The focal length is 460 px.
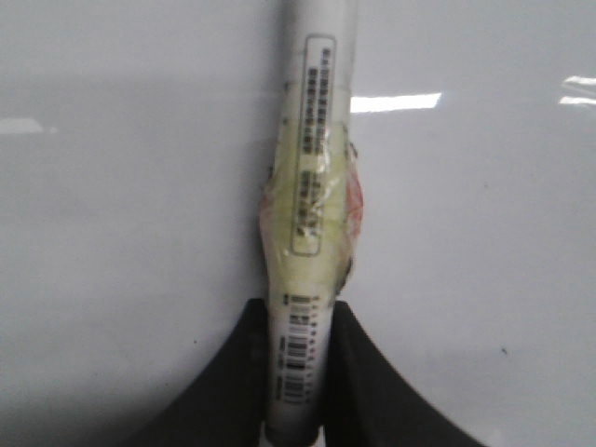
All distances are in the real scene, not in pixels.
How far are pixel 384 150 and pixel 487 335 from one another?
6.0 centimetres

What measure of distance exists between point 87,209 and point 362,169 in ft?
0.232

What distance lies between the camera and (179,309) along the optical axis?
0.122 m

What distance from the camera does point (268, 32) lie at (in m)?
0.113

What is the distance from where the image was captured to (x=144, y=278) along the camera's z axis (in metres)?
0.120

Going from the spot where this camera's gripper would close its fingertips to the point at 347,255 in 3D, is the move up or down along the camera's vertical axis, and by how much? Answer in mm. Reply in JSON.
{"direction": "up", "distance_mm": 22}

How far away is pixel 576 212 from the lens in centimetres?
12.6

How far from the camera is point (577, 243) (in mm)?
127

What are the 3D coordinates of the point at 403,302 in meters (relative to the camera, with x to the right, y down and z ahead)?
(0.029, 0.027, 0.126)

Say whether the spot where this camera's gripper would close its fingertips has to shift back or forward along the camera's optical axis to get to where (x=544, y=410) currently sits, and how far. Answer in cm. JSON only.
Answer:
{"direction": "forward", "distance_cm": 1.9}

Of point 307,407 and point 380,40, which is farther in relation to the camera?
point 380,40

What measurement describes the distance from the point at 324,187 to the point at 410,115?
0.135ft

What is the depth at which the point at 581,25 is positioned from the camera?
0.386 feet

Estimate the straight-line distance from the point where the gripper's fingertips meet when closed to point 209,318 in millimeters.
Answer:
24

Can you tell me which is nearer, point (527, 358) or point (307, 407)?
point (307, 407)

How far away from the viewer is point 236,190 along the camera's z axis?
118mm

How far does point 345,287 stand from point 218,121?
5.5cm

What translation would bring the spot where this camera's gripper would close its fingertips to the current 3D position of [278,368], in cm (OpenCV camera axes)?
(-0.4, 0.0, -2.2)

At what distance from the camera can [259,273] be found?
12.2cm

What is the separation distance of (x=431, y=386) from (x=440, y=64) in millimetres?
88

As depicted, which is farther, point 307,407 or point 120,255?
point 120,255

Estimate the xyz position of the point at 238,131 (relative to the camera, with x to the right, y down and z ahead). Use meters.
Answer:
(-0.015, -0.019, 0.116)

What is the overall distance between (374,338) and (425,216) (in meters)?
0.036

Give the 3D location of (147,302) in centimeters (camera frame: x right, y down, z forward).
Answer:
(-4.0, 2.5, 12.1)

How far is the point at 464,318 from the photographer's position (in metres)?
0.128
